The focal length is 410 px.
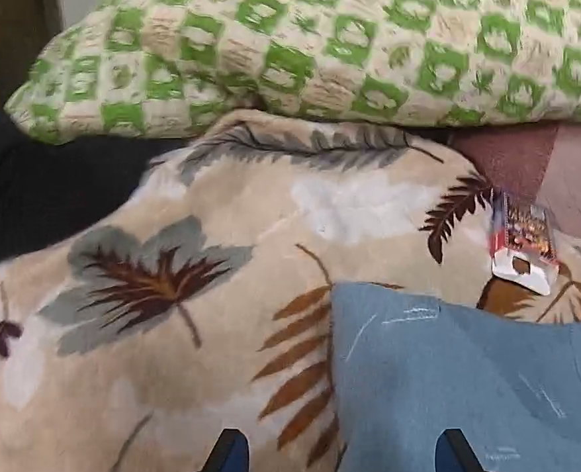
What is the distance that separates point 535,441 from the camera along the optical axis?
19.7 cm

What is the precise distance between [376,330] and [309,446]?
0.082m

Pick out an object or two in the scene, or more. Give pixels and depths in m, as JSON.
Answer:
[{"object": "green-checked pillow", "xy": [353, 37], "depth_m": 0.301}, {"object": "leaf-patterned fleece blanket", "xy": [128, 288], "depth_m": 0.288}]

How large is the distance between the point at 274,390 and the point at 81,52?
13.41 inches

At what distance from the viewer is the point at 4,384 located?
225 millimetres

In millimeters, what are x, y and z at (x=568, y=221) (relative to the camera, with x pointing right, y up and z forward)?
(302, 33, 375)

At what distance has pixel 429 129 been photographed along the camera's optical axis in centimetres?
38.9

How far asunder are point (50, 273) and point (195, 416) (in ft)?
0.594

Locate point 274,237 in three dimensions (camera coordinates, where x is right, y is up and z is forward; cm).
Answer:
(-1.2, -0.1, 32.3)

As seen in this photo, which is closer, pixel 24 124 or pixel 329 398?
pixel 329 398

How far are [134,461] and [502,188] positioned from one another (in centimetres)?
41.7

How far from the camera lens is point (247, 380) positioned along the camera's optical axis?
236 mm

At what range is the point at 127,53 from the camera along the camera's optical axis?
32.0 cm

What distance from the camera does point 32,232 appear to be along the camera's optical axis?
31.0cm

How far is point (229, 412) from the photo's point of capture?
21.9cm

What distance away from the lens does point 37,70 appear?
0.326m

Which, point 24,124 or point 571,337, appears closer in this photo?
point 571,337

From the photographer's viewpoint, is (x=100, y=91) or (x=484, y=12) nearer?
(x=484, y=12)
